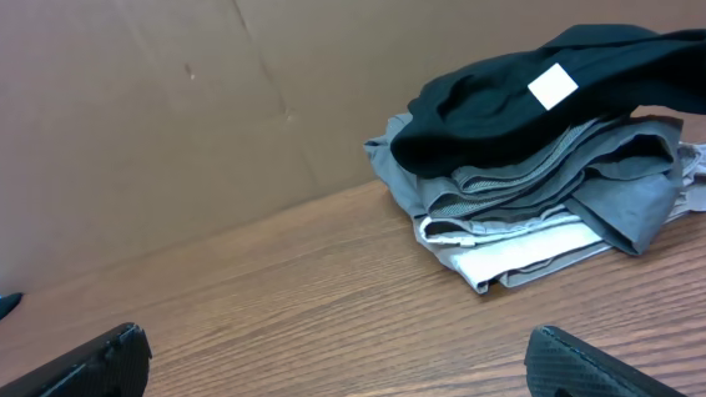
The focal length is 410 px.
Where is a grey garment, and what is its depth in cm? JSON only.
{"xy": [621, 151], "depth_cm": 31.4}
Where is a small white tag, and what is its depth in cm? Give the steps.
Position in the image: (553, 86)
Edge pixels: (538, 98), (567, 75)
Apparent size = sqrt((567 - 538)^2 + (98 - 75)^2) = 37 px
True size ≈ 2.6 cm
Distance = focal length * true size / apparent size = 410 * 2.6 / 37 = 28.8 cm
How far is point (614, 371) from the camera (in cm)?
6.8
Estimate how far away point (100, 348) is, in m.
0.08
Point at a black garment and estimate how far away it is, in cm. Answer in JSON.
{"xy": [483, 124], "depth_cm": 32.5}
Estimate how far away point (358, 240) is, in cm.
49.9
